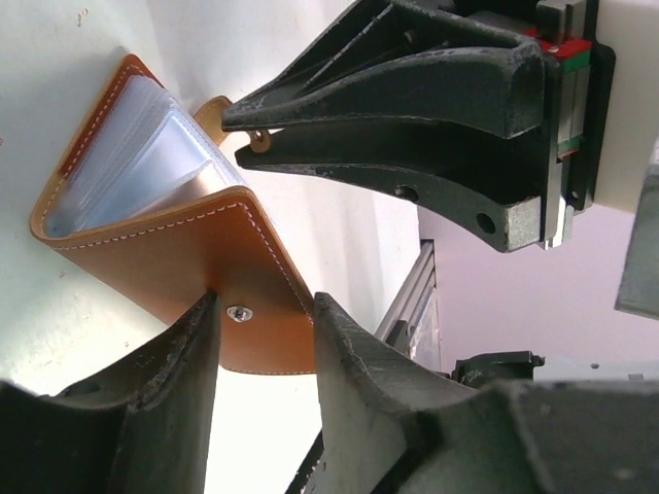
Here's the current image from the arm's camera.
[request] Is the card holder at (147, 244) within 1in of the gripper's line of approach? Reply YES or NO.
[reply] NO
